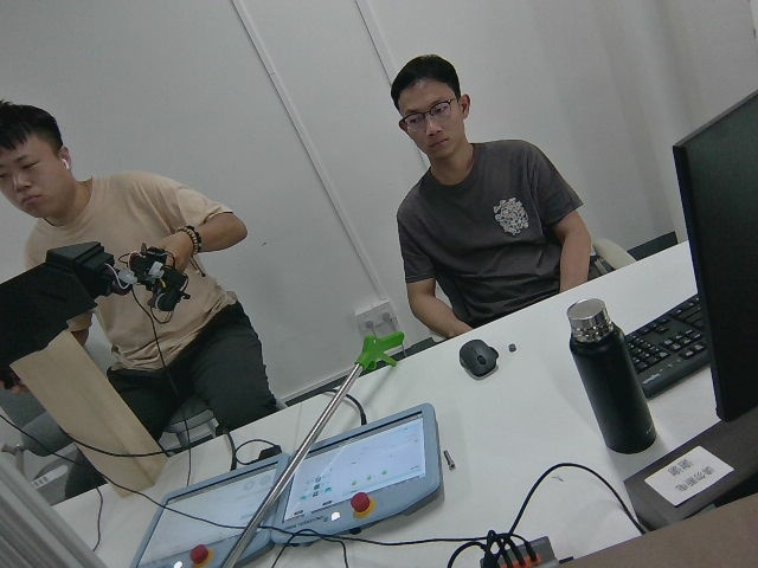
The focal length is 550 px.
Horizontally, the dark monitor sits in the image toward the right.
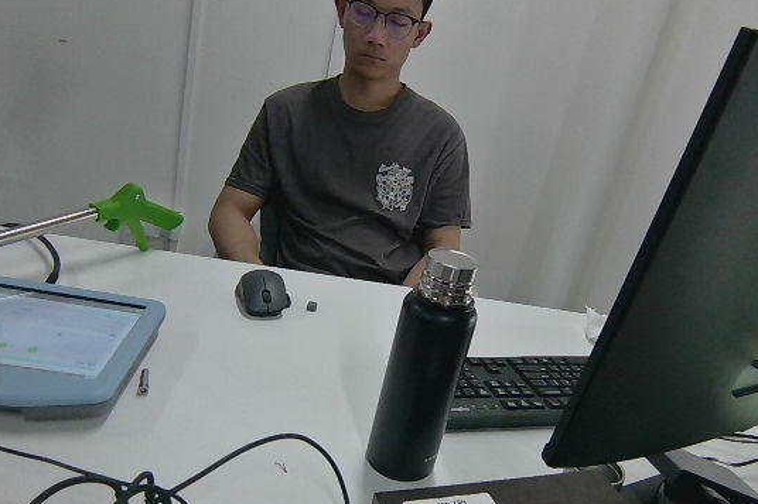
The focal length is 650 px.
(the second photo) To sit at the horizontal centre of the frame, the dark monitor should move left.
